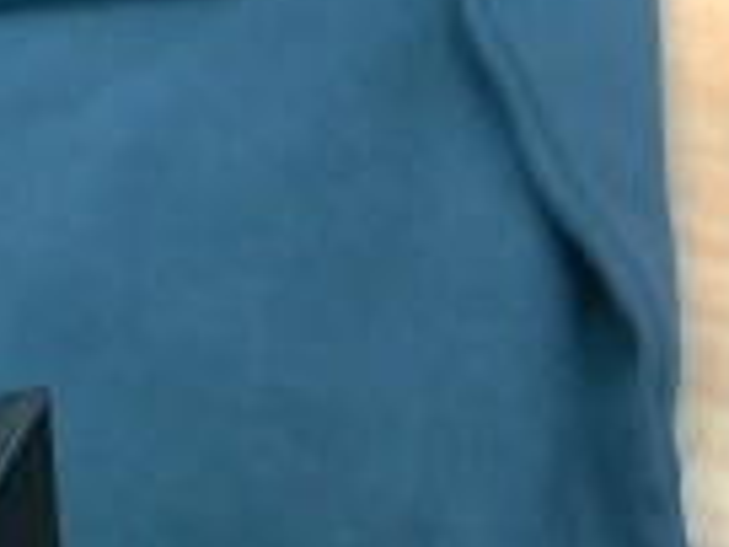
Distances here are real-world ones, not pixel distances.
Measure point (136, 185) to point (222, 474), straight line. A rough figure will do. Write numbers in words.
Four centimetres.
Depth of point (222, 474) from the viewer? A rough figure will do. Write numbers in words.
Twelve centimetres.
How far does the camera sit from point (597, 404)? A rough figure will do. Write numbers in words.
Twelve centimetres.
